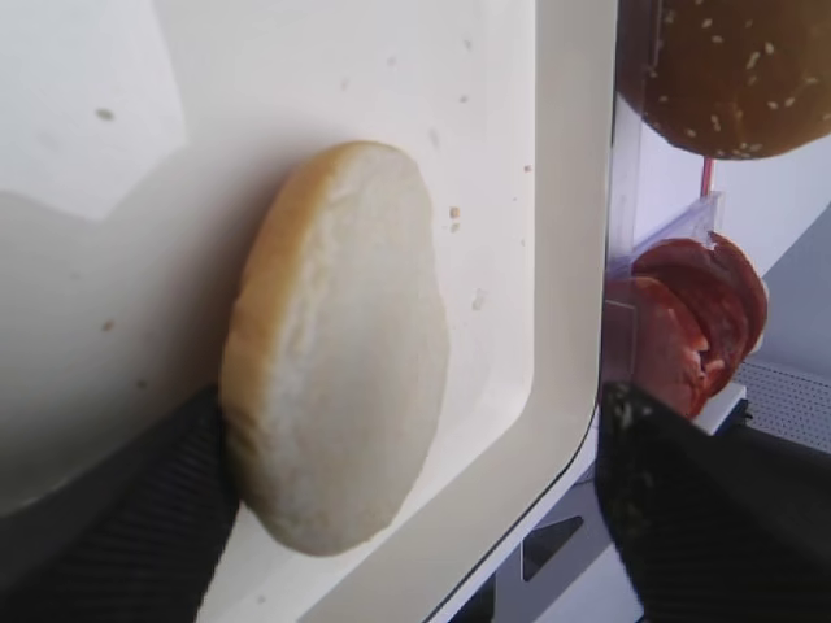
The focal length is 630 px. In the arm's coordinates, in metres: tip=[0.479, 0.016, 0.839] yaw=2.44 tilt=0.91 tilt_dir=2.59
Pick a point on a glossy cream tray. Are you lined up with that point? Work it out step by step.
Glossy cream tray: at (388, 78)
Spot straight below the gripper: (353, 403)
Error right in the image ≈ 0.043 m
Error up in the image ≈ 0.067 m
Image right, in the arm's axes = (cos(yaw), sin(yaw)) = (cos(2.44), sin(2.44)) = (-0.764, 0.645)
Image up, in the arm's axes = (-sin(yaw), cos(yaw)) = (-0.645, -0.764)
Move = error right · image right + error up · image up = 0.043 · (-0.764, 0.645) + 0.067 · (-0.645, -0.764) = (-0.076, -0.023) m
New position = tip + move = (0.479, 0.016) + (-0.076, -0.023) = (0.403, -0.007) m
Length of the move = √((-0.076)² + (-0.023)²) = 0.079 m
Lined up (within 0.02 m)? 0.079 ≥ 0.02, so no
